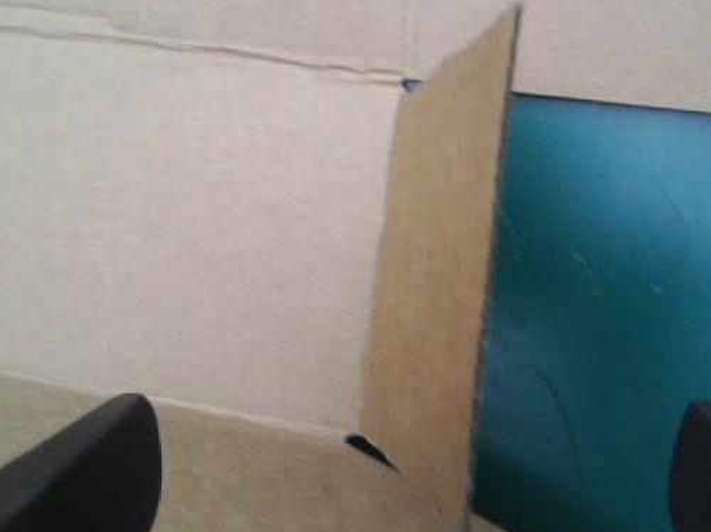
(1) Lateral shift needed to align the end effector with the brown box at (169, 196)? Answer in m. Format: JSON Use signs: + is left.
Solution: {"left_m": 0.073}
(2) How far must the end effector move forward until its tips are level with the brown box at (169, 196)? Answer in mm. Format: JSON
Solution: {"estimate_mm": 103}
